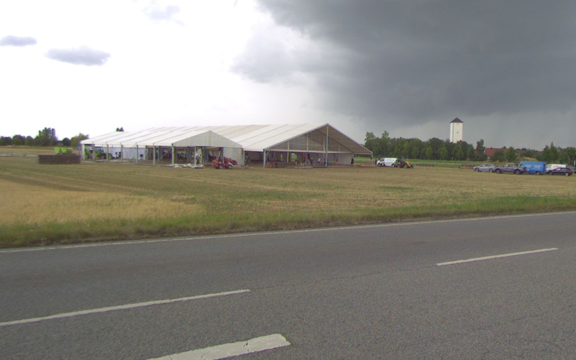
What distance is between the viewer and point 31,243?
8124 millimetres

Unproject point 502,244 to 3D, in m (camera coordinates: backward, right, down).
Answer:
(-7.71, 4.00, 1.16)

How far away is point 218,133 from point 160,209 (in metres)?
55.9

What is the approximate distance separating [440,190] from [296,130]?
46.9 m

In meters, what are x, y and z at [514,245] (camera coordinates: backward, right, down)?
(-7.64, 4.20, 1.17)

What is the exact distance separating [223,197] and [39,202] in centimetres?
832

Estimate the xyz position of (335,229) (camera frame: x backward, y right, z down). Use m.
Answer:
(-9.63, 1.06, 1.06)

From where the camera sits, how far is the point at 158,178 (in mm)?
36024

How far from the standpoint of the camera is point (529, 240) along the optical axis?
26.6 ft

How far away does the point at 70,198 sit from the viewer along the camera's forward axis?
15.0m

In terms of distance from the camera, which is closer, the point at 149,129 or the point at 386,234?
the point at 386,234

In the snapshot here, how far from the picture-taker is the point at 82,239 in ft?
27.4

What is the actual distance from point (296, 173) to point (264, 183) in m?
13.0

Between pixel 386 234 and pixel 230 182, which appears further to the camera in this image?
pixel 230 182

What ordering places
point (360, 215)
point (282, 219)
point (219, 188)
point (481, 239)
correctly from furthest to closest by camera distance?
1. point (219, 188)
2. point (360, 215)
3. point (282, 219)
4. point (481, 239)

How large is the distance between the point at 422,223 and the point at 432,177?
37.8 metres

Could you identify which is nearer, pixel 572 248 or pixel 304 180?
pixel 572 248

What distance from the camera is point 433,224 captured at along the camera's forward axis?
1034cm

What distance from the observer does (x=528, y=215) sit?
12085 millimetres

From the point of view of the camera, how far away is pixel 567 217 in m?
11.4

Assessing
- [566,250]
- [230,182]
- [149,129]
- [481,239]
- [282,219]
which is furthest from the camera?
[149,129]

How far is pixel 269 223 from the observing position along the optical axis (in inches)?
399

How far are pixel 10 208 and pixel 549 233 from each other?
14.2 metres
